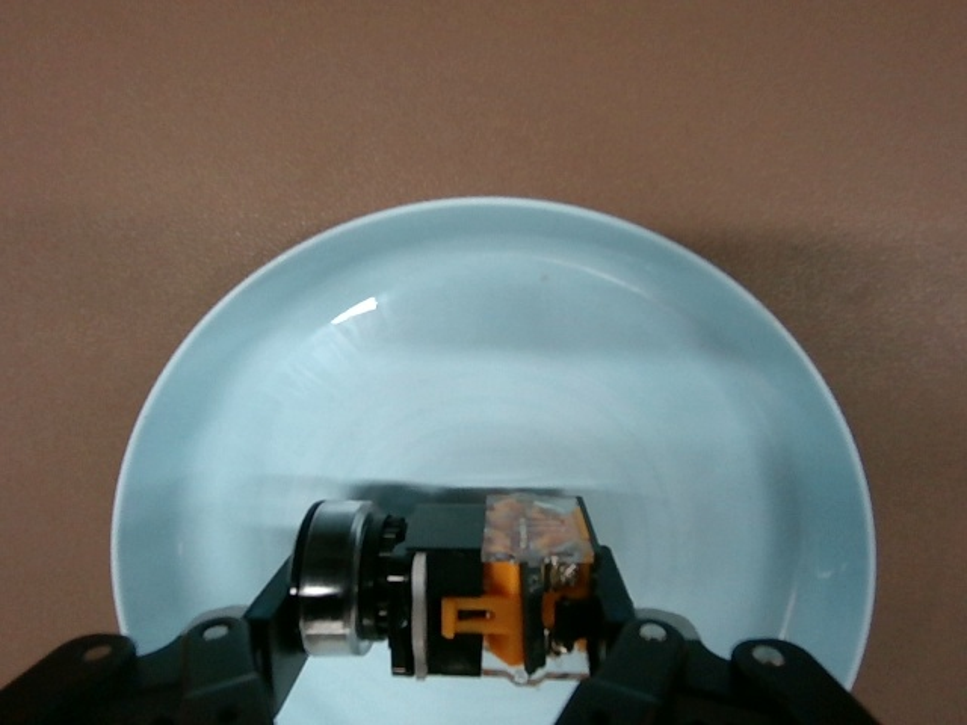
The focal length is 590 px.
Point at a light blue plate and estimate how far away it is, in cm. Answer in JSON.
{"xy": [461, 343], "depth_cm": 14.5}
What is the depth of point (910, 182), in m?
0.14
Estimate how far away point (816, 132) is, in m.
0.14
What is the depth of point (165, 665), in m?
0.11
